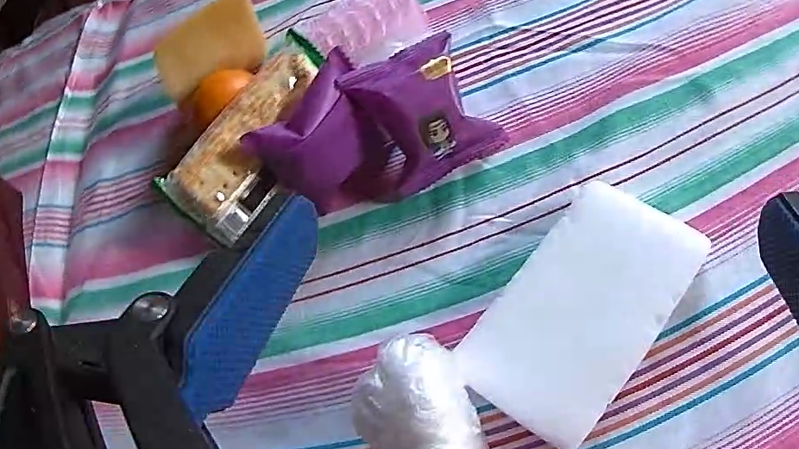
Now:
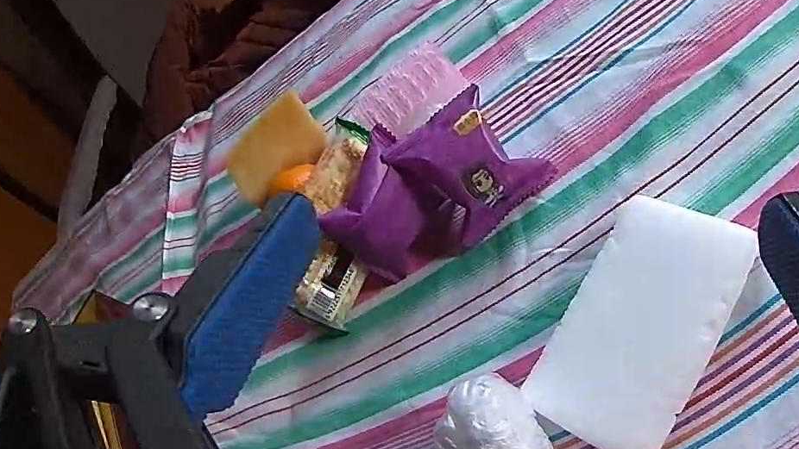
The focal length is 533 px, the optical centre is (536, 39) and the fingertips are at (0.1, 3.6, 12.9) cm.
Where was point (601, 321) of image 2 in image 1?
[546, 298]
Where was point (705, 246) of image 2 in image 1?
[659, 243]
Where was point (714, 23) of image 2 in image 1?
[690, 37]
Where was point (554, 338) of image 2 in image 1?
[494, 307]
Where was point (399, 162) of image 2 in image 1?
[354, 92]
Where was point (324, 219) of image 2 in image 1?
[259, 134]
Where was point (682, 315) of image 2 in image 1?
[629, 306]
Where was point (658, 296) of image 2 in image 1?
[609, 283]
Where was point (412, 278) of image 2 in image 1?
[334, 217]
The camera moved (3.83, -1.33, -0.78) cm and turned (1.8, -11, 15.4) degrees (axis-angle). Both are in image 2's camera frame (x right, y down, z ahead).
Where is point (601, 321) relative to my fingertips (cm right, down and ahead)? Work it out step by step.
Match in image 1: (546, 298)
Lens distortion: large, but it mostly cancels out here
Without the rotation = (546, 298) rotated by (-1.8, 11, -15.4) degrees = (725, 302)
Shift in x = 725 - 601 = 124 px
Pixels from centre = 725 - 536 = 189 px
Depth = (focal length · move right - pixels from centre · move ahead) / shift = (533 · 3.83 - 189 · (-0.78)) / 124 = (2041.39 - (-147.42)) / 124 = 2188.81 / 124 = 17.7 cm
Right of the camera ≈ 2.4 cm
Down from the camera ≈ 10.5 cm
From the fingertips = (right, down, depth) - fingertips = (2.4, 10.5, 17.7) - (0.1, 3.6, 12.9) = (2.3, 6.9, 4.8) cm
Between the fingers? no
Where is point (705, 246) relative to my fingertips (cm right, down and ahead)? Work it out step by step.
Match in image 1: (659, 243)
Lens distortion: large, but it mostly cancels out here
Without the rotation = (659, 243) rotated by (-1.8, 11, -15.4) degrees = (833, 221)
Shift in x = 833 - 705 = 128 px
Pixels from centre = 833 - 536 = 297 px
Depth = (focal length · move right - pixels from centre · move ahead) / shift = (533 · 3.83 - 297 · (-0.78)) / 128 = (2041.39 - (-231.66)) / 128 = 2273.05 / 128 = 17.8 cm
Right of the camera ≈ 6.2 cm
Down from the camera ≈ 7.6 cm
From the fingertips = (right, down, depth) - fingertips = (6.2, 7.6, 17.8) - (0.1, 3.6, 12.9) = (6.1, 4.0, 4.9) cm
Between the fingers? no
